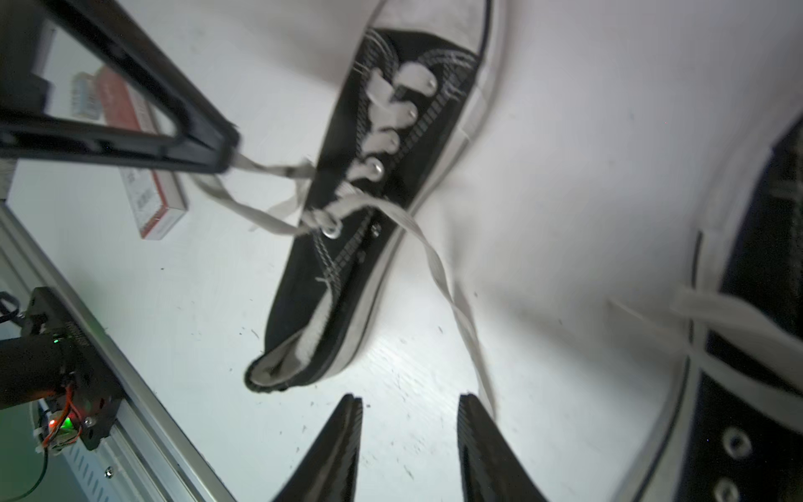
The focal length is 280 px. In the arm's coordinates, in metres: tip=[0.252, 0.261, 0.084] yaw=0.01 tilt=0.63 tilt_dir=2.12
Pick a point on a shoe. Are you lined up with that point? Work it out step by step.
Shoe: pixel (723, 450)
Where the gripper would land, going straight down: (450, 348)
Gap right in the image ~ 0.106 m
Gap up in the image ~ -0.017 m
Image right, in the arm's axes = (cos(yaw), sin(yaw)) = (cos(0.01), sin(0.01)) = (1.000, 0.010)
Image up, in the arm's axes = (-sin(yaw), cos(yaw)) = (-0.010, 1.000)
Move = gap right * image right + gap up * image up = 0.106 * (1.000, 0.010) + (-0.017) * (-0.010, 1.000) = (0.106, -0.016) m
Goal = tip + move = (0.252, 0.261) + (0.106, -0.016) = (0.358, 0.245) m
Distance to move = sqrt(0.106**2 + (-0.016)**2) = 0.107 m
Lined up (within 0.02 m)? 0.107 >= 0.02, so no
